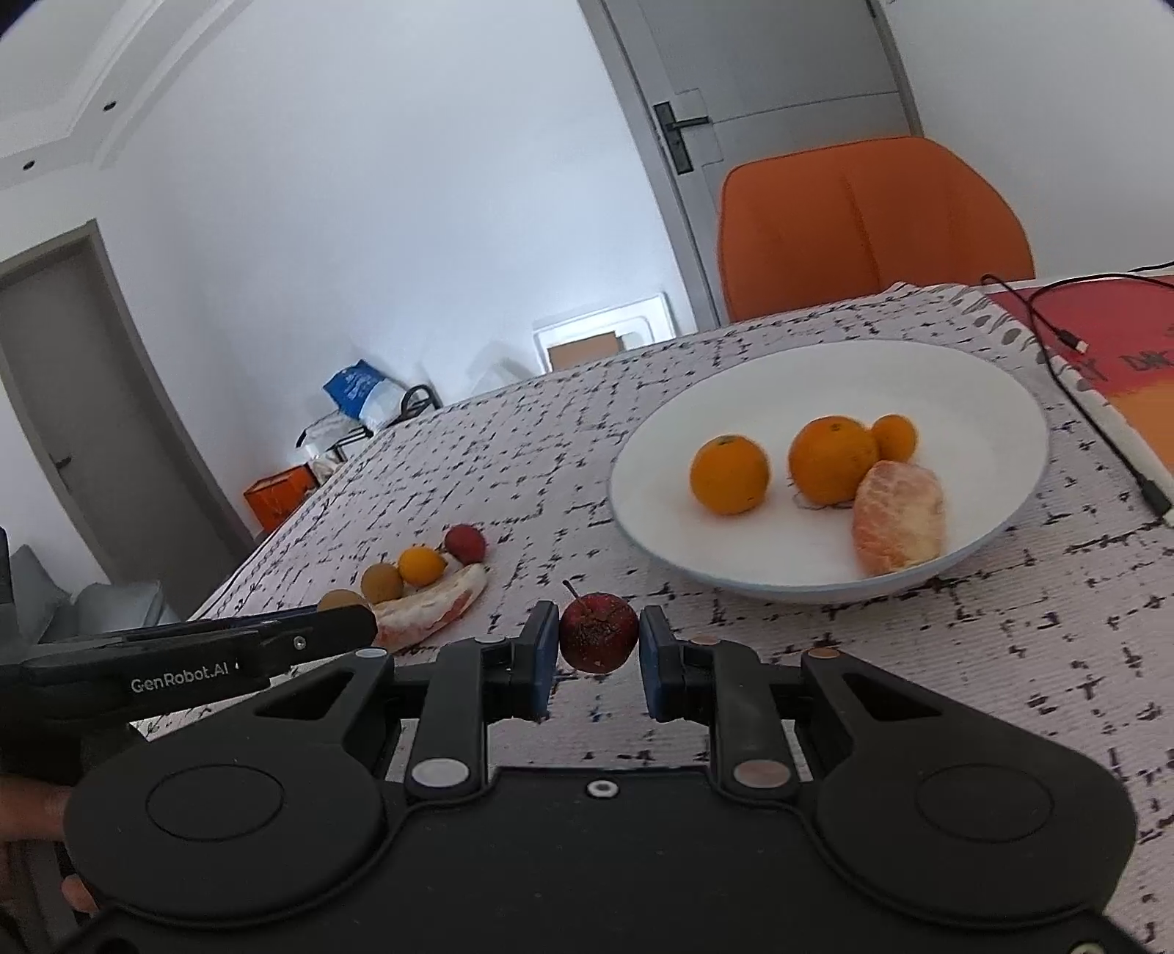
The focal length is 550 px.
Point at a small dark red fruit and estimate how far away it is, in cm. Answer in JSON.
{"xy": [598, 633], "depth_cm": 12.1}
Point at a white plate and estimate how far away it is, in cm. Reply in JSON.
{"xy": [976, 381], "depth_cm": 22.4}
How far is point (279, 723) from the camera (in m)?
0.061
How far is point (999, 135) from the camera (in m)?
0.794
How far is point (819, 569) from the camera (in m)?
0.204
